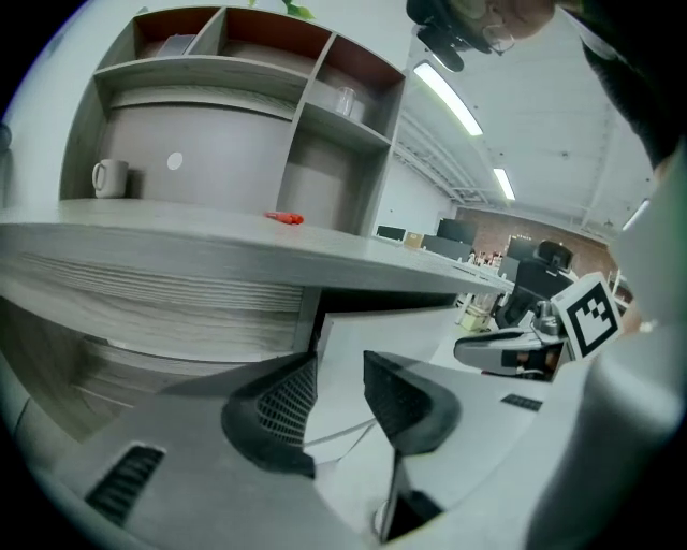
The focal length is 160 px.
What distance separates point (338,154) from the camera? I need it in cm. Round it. 43 centimetres from the camera.
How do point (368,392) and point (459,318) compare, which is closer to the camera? Point (368,392), by the look of it.
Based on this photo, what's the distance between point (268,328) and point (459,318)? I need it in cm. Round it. It's about 248 centimetres.
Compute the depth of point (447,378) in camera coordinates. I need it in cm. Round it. The depth is 6 centimetres.
